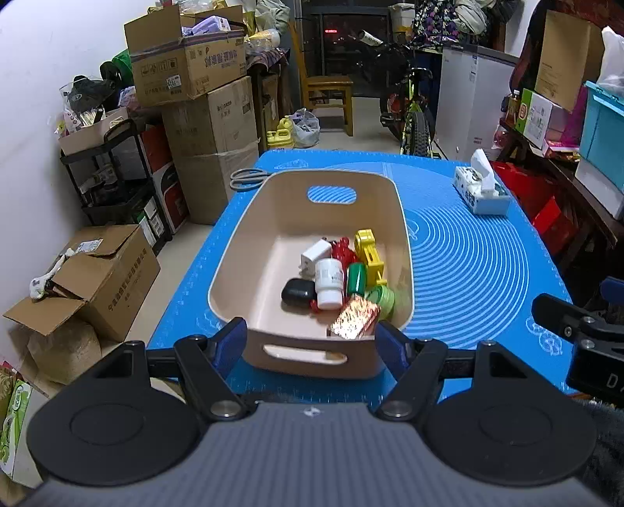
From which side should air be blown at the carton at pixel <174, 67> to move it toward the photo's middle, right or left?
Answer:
left
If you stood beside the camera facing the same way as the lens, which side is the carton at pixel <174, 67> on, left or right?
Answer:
left
